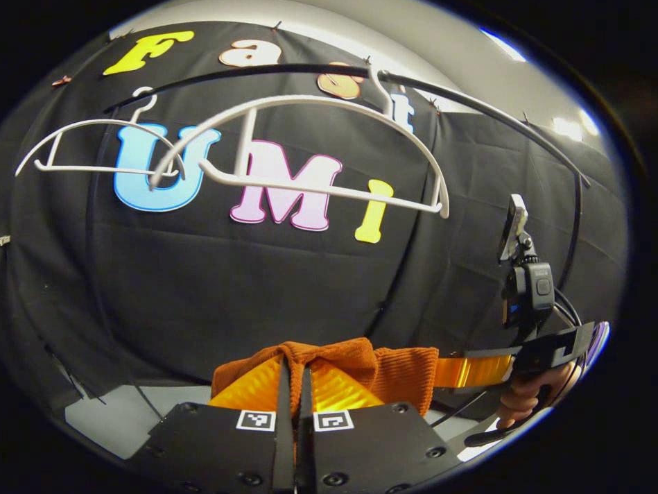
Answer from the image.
camera to the surface at <322, 177> distance pls
No need to be exact. 0.73 metres or so.
Need depth of the surface at <312, 258> from the camera. No need to be exact. The camera is 0.82 metres from the surface at <312, 258>.
Is the surface at <455, 125> or is the surface at <156, 223> the farther one from the camera? It would be the surface at <455, 125>.
Who's closer to the camera, the surface at <186, 208> or the surface at <410, 253>? Looks like the surface at <186, 208>.
